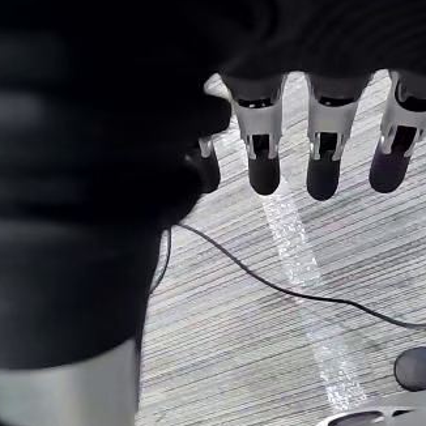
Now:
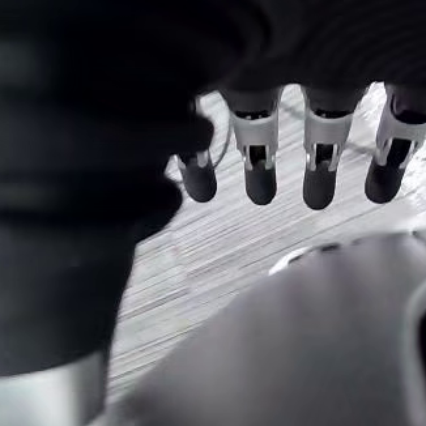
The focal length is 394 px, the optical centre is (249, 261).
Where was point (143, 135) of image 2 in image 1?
on the gripper
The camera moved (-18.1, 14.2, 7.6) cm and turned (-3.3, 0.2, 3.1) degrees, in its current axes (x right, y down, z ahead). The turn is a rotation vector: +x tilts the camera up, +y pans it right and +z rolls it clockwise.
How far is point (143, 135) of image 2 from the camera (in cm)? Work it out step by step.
In image 1: it moves with the camera, so can't triangulate
Depth by eye ≈ 5.5 cm
